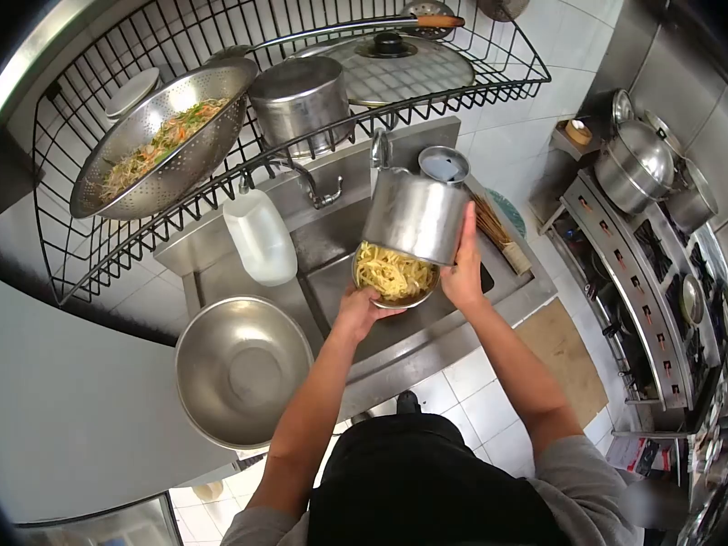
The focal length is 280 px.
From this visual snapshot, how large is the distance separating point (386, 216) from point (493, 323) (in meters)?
0.24

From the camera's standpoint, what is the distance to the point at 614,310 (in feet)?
3.70

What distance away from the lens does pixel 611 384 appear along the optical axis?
1.09m

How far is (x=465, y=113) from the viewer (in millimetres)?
766

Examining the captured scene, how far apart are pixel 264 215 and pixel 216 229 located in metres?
0.21

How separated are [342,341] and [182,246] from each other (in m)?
0.63

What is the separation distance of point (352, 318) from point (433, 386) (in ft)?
3.50

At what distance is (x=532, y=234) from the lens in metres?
1.57

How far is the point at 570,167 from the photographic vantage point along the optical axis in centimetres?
137.3

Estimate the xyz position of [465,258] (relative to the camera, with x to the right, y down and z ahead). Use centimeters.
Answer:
(16.2, -2.4, 42.9)

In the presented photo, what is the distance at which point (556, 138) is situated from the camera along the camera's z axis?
38.27 inches

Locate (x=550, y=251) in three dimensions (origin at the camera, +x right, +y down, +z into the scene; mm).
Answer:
(1213, -157, 1525)

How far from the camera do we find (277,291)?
2.393 feet

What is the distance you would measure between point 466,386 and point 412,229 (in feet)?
3.98

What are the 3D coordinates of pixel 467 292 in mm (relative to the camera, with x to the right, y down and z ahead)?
(168, 31, 432)

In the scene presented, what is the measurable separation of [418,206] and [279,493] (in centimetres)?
43.9

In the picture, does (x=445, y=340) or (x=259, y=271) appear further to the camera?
(x=445, y=340)

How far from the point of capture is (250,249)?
55.7 cm

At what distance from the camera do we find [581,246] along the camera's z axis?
4.362 feet
